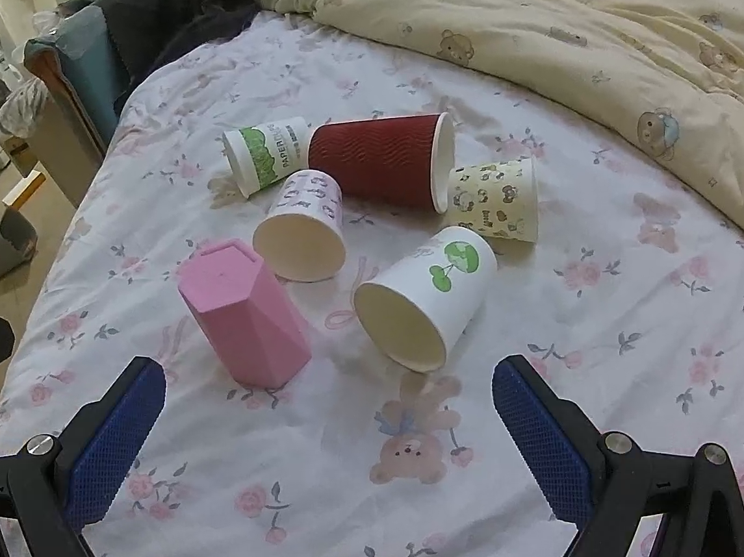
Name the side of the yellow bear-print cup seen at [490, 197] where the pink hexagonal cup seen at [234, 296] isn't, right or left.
Right.
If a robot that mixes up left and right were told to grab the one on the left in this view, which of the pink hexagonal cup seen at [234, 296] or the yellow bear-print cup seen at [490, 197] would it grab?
The yellow bear-print cup.
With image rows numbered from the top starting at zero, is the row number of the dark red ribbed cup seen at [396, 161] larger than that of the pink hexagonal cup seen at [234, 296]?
No.
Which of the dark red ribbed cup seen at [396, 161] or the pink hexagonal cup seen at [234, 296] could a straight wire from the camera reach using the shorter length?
The pink hexagonal cup.
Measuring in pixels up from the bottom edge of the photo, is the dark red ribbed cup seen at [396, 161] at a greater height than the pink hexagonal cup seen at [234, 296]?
Yes.
